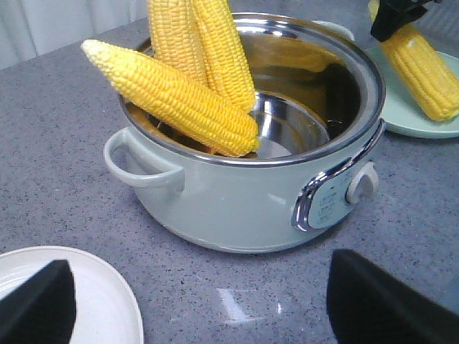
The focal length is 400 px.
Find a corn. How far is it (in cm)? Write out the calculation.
Location: (157, 88)
Edges: (157, 117), (183, 73)
Apparent span = sqrt((183 - 157)^2 + (117 - 73)^2) = 51 px
Actual span: about 4.3 cm
Distance = focal length * actual span / apparent span = 400 * 4.3 / 51 = 33.7 cm
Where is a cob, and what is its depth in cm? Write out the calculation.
Location: (439, 93)
Edges: (394, 33), (456, 116)
Apparent span = sqrt((456 - 394)^2 + (116 - 33)^2) = 104 px
Actual span: about 12.5 cm
Distance = focal length * actual span / apparent span = 400 * 12.5 / 104 = 48.1 cm
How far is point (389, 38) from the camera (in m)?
0.500
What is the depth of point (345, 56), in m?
0.397
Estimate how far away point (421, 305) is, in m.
0.087
